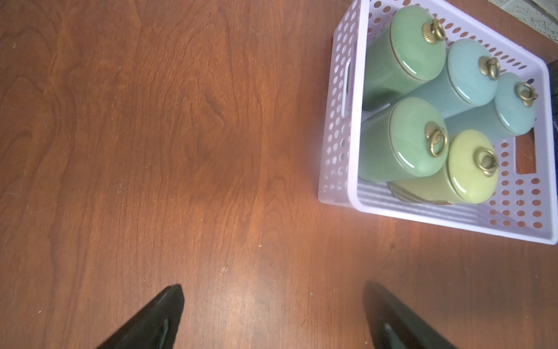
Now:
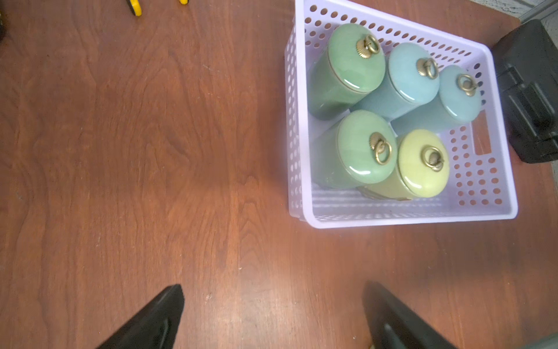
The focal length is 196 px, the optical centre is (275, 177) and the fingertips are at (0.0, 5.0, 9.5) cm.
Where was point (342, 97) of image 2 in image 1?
[394, 83]
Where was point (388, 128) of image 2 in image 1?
[442, 122]
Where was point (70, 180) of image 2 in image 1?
[100, 118]
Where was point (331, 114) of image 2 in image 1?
[373, 104]
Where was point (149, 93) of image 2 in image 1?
[193, 46]
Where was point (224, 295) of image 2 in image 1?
[240, 271]
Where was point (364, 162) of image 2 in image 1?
[414, 152]
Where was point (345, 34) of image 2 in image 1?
[411, 15]
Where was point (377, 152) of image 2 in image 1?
[432, 142]
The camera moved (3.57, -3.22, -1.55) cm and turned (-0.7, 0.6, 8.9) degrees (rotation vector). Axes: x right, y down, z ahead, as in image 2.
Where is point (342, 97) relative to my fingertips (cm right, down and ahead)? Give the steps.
Match in image 1: (394, 83)
Lens distortion: small
Corrected for the turn = (394, 83) rotated by (0.7, -0.6, -8.9) degrees = (376, 63)
Shift in x = 376 - 342 = 34 px
Pixels from centre = 376 - 275 = 101 px
Depth = (focal length × move right - pixels from centre × move ahead) / shift = (196 × 3.57 - 101 × (-1.55)) / 34 = (699.72 - (-156.55)) / 34 = 856.27 / 34 = 25.2 cm
Right of the camera ≈ 8.6 cm
Down from the camera ≈ -9.8 cm
From the fingertips = (right, down, depth) - fingertips = (8.6, -9.8, 25.2) - (0.0, 5.0, 9.5) = (8.6, -14.8, 15.7) cm
Between the fingers? no
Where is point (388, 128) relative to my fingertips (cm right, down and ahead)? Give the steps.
Match in image 1: (442, 122)
Lens distortion: small
Corrected for the turn = (442, 122) rotated by (0.7, -0.6, -8.9) degrees = (429, 95)
Shift in x = 429 - 388 = 41 px
Pixels from centre = 429 - 275 = 154 px
Depth = (focal length × move right - pixels from centre × move ahead) / shift = (196 × 3.57 - 154 × (-1.55)) / 41 = (699.72 - (-238.7)) / 41 = 938.42 / 41 = 22.9 cm
Right of the camera ≈ 13.3 cm
Down from the camera ≈ -5.5 cm
From the fingertips = (right, down, depth) - fingertips = (13.3, -5.5, 22.9) - (0.0, 5.0, 9.5) = (13.3, -10.5, 13.4) cm
Between the fingers? no
